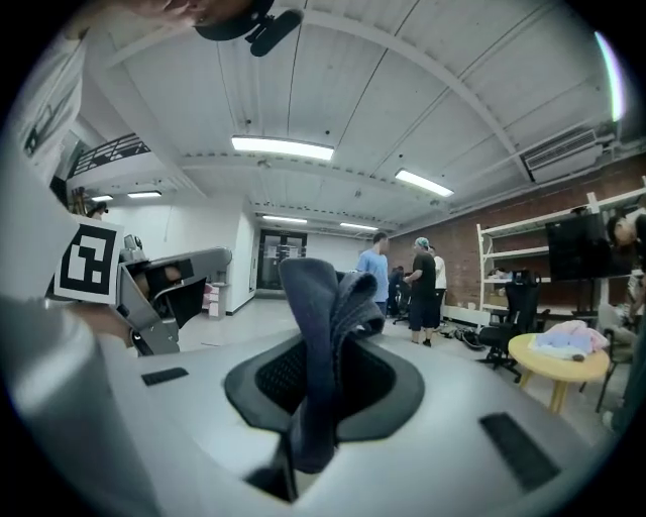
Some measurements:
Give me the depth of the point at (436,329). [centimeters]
258.1 cm
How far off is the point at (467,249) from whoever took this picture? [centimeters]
277.0 cm
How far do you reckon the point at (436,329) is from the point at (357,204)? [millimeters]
3525 mm
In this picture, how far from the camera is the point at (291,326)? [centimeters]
287.8 cm
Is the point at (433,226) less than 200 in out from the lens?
yes
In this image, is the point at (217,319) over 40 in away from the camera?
yes
